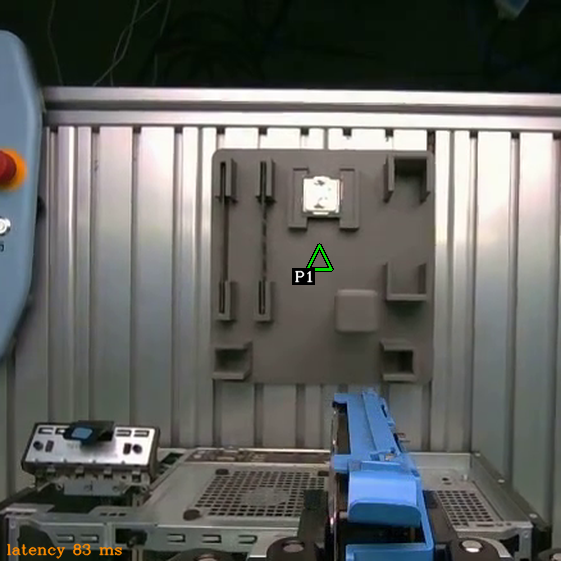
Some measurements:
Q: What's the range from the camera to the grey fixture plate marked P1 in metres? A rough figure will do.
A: 0.47 meters or so.
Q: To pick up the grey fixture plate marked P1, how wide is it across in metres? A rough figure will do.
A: It's about 0.20 meters across.
